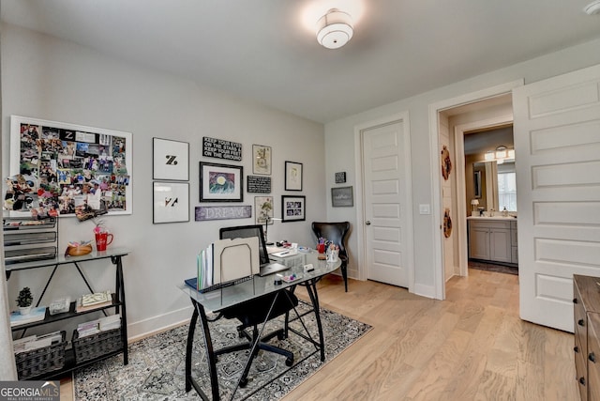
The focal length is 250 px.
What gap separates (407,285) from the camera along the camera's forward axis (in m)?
3.31

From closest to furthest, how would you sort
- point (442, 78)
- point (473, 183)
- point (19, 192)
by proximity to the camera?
point (19, 192), point (442, 78), point (473, 183)

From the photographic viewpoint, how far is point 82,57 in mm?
2020

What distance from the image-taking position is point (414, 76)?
2592 mm

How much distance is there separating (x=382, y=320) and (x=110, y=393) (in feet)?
7.24

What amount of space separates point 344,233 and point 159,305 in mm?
2406

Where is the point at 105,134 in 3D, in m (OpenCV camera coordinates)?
(-1.63, -0.55, 2.09)

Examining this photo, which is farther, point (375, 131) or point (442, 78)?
point (375, 131)

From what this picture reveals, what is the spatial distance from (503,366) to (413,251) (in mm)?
1495

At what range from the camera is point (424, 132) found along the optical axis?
9.95 feet

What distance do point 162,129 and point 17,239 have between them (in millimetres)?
1320

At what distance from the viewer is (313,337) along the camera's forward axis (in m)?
2.17

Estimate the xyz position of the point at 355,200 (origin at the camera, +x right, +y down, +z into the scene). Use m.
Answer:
(0.83, 0.00, 3.73)

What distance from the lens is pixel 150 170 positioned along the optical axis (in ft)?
7.58

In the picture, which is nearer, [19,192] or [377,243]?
[19,192]

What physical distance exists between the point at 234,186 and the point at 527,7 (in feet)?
9.35

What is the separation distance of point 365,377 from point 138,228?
2.18 metres

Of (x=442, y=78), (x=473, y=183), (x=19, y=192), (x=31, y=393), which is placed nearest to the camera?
(x=31, y=393)

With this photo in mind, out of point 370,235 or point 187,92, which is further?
point 370,235

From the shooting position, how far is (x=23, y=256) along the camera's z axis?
1625mm

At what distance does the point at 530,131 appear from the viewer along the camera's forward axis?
2293mm

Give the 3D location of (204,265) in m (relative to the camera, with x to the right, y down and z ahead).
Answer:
(-0.55, 0.37, 1.43)

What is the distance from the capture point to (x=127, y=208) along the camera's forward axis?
7.13 ft
